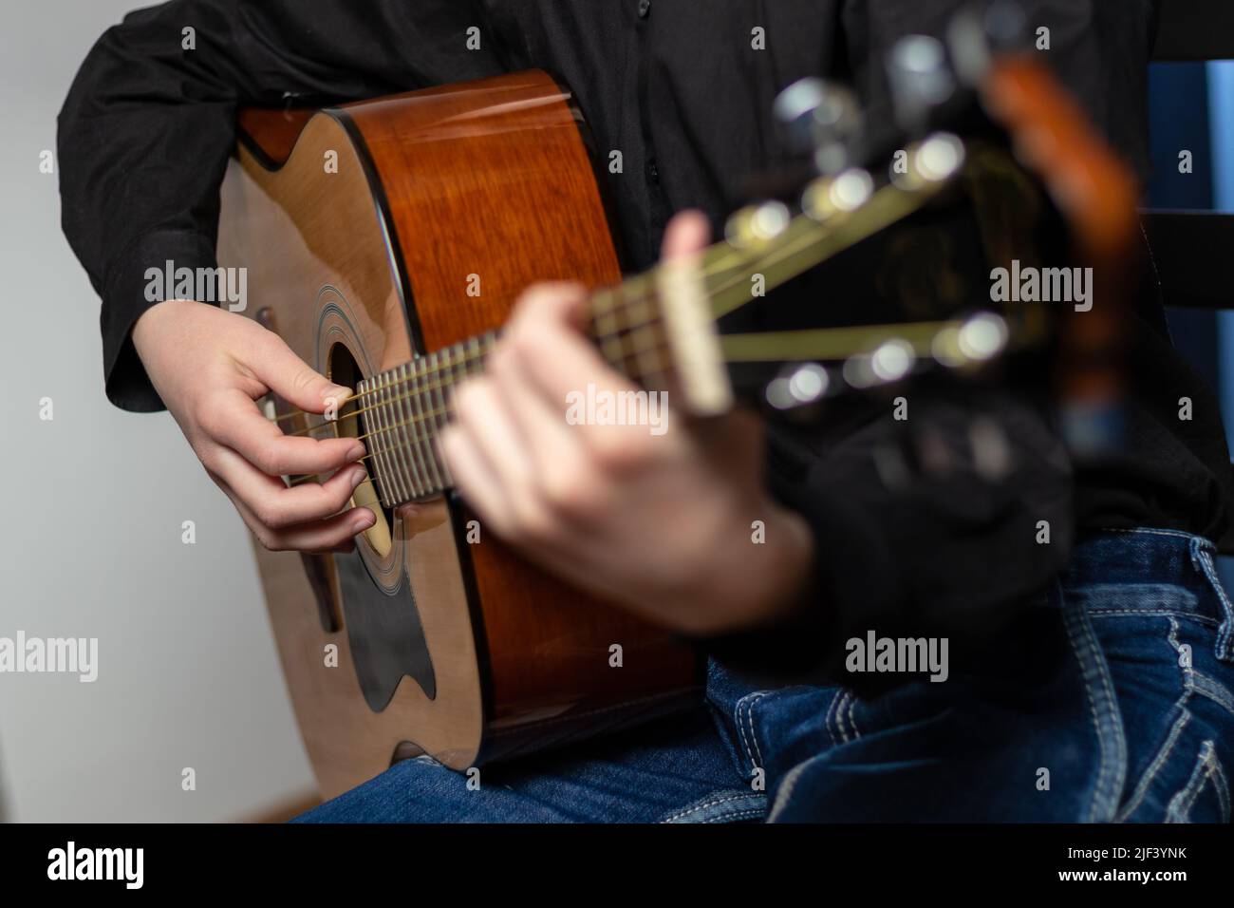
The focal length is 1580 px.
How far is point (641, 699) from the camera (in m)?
1.083
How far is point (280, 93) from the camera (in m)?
1.379
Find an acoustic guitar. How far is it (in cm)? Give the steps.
Position in the image: (422, 330)
Opposite edges: (255, 546), (1064, 95)
Size in pixels = sqrt((1064 - 255)**2 + (546 - 95)**2) = 926 px
Physical size ~ 61.8 cm
Depth = focal length * physical size / size in pixels = 1580 * 61.8 / 926 = 105.4 cm
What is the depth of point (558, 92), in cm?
112.4
